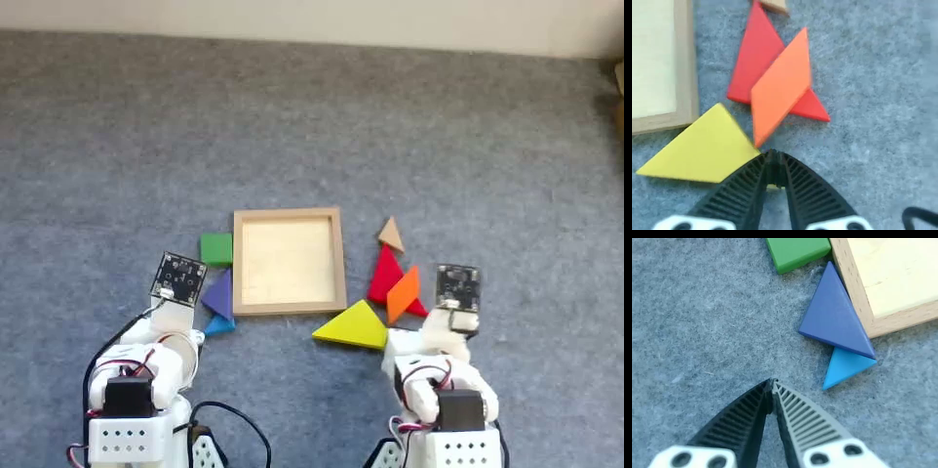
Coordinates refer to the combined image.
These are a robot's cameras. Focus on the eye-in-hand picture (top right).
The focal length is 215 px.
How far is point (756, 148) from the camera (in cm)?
13.6
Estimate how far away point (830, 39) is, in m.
0.15
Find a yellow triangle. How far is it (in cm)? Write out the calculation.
Location: (704, 153)
Edges: (677, 136), (714, 182)
Size in pixels = √((714 − 677)² + (182 − 136)²) = 59 px
True size ≈ 3.8 cm
Distance from the camera = focal length × true size ÷ size in pixels = 215 × 3.8 ÷ 59 = 13.8 cm
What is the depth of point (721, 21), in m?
0.16
